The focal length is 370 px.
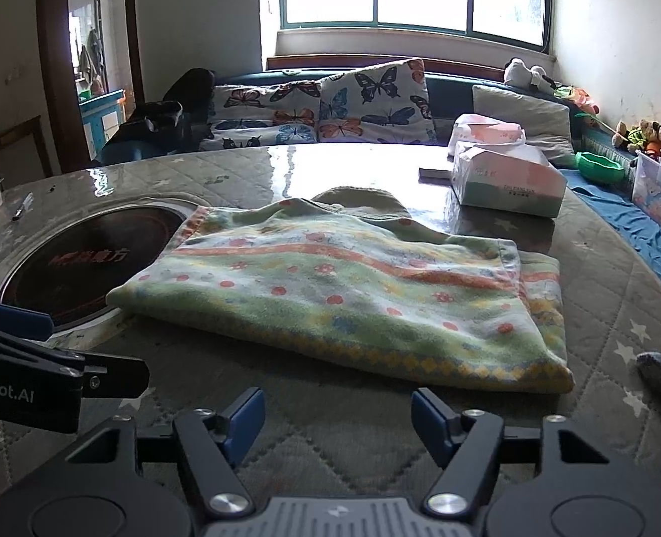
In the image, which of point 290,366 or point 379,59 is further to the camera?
point 379,59

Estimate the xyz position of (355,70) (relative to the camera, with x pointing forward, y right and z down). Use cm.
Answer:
(171.3, 12.1, -102.0)

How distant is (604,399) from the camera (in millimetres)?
170

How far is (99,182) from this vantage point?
21.25 inches

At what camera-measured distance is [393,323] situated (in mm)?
202

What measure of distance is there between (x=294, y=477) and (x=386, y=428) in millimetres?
52

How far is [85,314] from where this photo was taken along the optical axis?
0.831 ft

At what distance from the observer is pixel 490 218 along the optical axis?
0.367 m

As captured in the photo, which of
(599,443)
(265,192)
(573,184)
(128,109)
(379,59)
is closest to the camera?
(599,443)

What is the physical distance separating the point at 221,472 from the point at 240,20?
2267mm

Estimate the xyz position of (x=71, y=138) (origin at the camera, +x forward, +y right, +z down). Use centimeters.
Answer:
(215.6, -191.8, -102.4)

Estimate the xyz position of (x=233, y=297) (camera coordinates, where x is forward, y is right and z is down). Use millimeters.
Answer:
(221, -59, 17)

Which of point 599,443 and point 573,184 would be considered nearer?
point 599,443

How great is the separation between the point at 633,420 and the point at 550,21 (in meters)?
3.176

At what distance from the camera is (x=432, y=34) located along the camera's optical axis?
86.22 inches

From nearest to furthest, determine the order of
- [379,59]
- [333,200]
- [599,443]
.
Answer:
1. [599,443]
2. [333,200]
3. [379,59]

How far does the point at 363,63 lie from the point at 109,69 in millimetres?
3095

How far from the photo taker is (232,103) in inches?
70.25

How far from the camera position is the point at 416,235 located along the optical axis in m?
0.305

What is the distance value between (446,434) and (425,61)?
2458 mm

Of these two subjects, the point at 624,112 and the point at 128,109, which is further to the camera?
the point at 128,109

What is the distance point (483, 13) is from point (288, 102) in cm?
177.2

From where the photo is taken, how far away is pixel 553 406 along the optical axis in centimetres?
17.2
